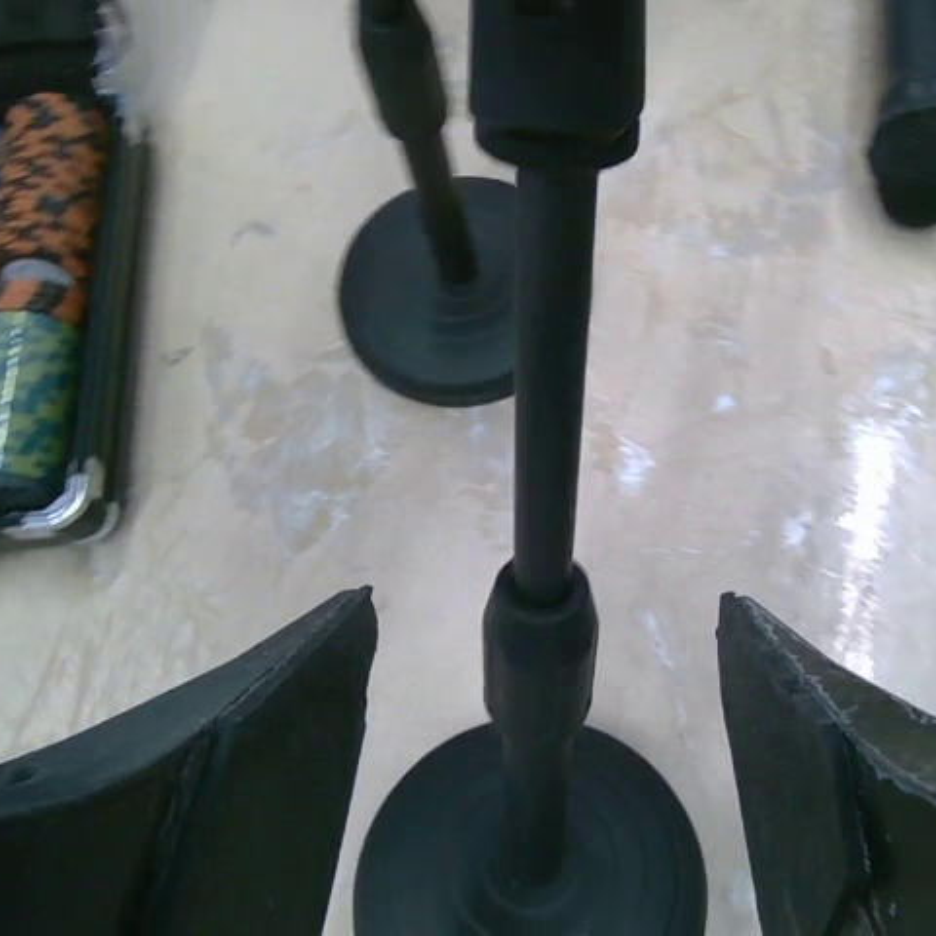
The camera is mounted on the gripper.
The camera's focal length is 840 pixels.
Do you disagree or agree: the gripper isn't to the right of the black mic at (931, 135) in the wrist camera image. Answer: agree
Reading the picture downward from its upper edge, which comes last, the black mic at (931, 135) or the black stand pole at (424, 283)? Answer: the black stand pole
If a printed copy of the photo were rotated by 180 degrees twice, where would the black mic at (931, 135) be, left or right? Answer: right
